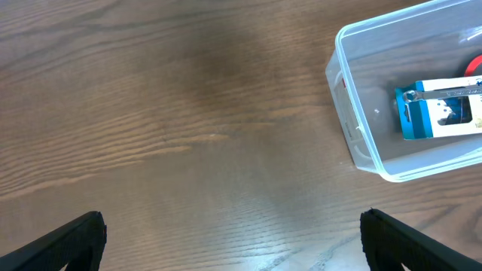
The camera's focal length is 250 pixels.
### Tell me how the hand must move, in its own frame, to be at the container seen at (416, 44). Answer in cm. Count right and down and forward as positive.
(26.7, -3.4, 32.5)

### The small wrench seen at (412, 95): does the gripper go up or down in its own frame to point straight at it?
down

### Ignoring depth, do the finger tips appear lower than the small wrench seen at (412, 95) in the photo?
Yes

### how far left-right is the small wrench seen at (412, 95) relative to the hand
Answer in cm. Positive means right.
22.8

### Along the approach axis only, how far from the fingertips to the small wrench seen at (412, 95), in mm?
246

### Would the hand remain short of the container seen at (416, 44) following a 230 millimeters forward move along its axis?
Yes

